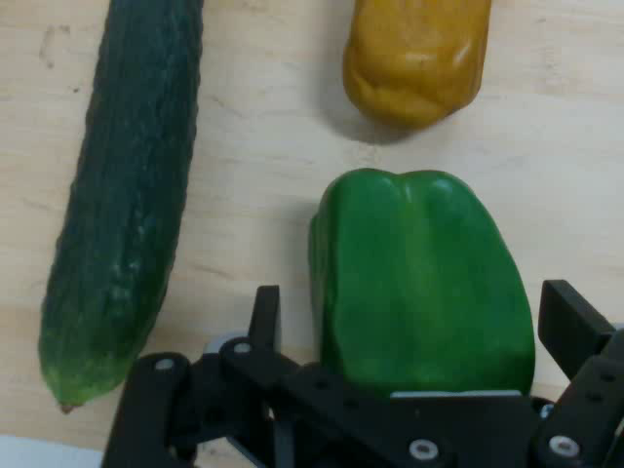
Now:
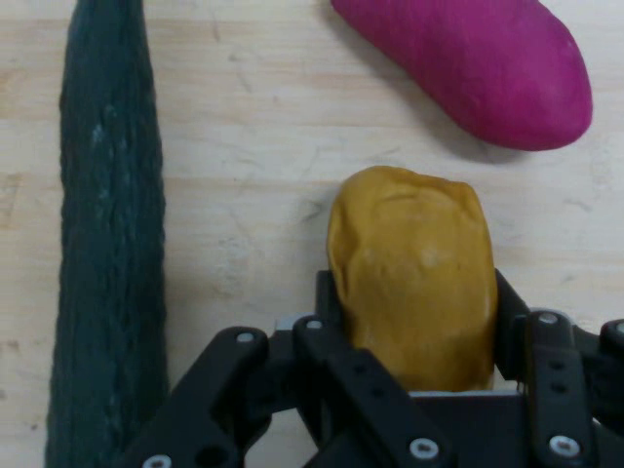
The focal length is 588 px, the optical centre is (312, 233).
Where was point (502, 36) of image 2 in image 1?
out of view
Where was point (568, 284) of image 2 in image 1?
[543, 22]
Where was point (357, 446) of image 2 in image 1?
on the gripper
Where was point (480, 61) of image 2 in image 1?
out of view
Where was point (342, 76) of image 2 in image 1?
out of view
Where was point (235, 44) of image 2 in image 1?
out of view
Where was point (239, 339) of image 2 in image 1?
on the gripper
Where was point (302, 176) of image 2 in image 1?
out of view
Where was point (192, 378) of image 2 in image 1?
on the gripper
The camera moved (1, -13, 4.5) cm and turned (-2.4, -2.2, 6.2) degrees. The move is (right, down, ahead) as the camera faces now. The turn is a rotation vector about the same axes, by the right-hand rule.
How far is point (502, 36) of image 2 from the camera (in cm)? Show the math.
Match in image 1: out of view, so can't triangulate
Estimated depth ≈ 17.8 cm
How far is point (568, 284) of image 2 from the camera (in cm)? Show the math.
Match in image 1: (543, 22)
Lens distortion: small
With the camera's turn undone = (543, 22) rotated by (2.4, 2.2, -6.2) degrees = (547, -36)
Shift in y = -36 − 284 = -320 px
Pixels from centre = -36 − 233 = -269 px
Depth = (focal length × move down − pixels from centre × move ahead) ÷ shift = (588 × (-13) − (-269) × 4.5) ÷ (-320) = (-7644 − (-1210.5)) ÷ (-320) = -6433.5 ÷ (-320) = 20.1 cm
